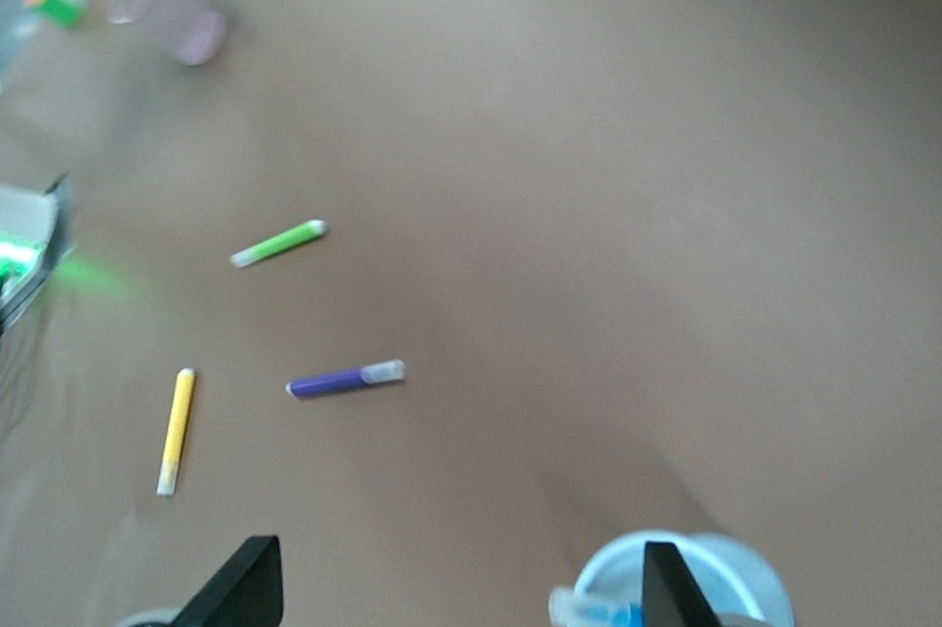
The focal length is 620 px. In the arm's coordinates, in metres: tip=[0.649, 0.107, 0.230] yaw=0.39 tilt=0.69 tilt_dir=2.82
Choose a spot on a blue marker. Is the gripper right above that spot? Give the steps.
Blue marker: pixel (386, 372)
Spot straight below the gripper: (702, 538)
Offset right in the picture ≈ -0.240 m
Offset up in the picture ≈ 0.132 m
Picture right, in the arm's axes = (cos(yaw), sin(yaw)) = (cos(0.39), sin(0.39)) = (0.925, 0.380)
Picture up, in the arm's axes = (-sin(yaw), cos(yaw)) = (-0.380, 0.925)
Move = offset right * picture right + offset up * picture up = -0.240 * (0.925, 0.380) + 0.132 * (-0.380, 0.925) = (-0.272, 0.031) m
Target = tip + move = (0.649, 0.107) + (-0.272, 0.031) = (0.377, 0.138) m
Distance to move = sqrt((-0.272)^2 + 0.031^2) = 0.274 m
Lined up (within 0.02 m)? 0.274 >= 0.02, so no
